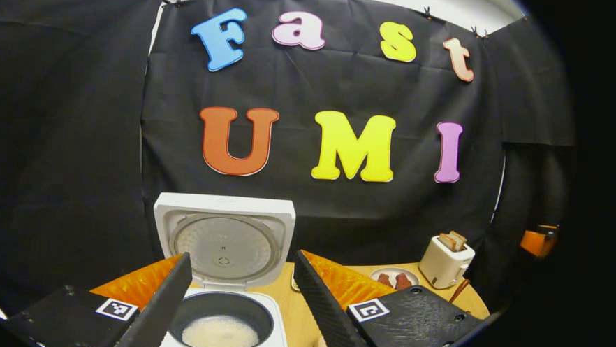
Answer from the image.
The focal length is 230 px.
Prompt: Taking depth into account, what's the distance between the spot at pixel (96, 266) and the spot at pixel (151, 154) in cm?
Response: ~61.1 centimetres

Prompt: What's the length of the vector from the spot at pixel (191, 157) to the spot at pixel (216, 82) in cm?
Response: Best guess: 37.4 centimetres.

Prompt: Check which of the spot at pixel (92, 45) and the spot at pixel (216, 82) is farther from the camera.
Response: The spot at pixel (216, 82) lies farther out.

Prompt: which is deeper the spot at pixel (69, 78) or the spot at pixel (151, 154)
Response: The farther one is the spot at pixel (151, 154).

Prompt: how far away is the spot at pixel (96, 266) from the camera in this shot
Answer in cm.
Response: It's roughly 49.5 centimetres from the lens.

Prompt: Report the depth value at the spot at pixel (392, 38). Answer in cm.
Response: About 80.5 centimetres.

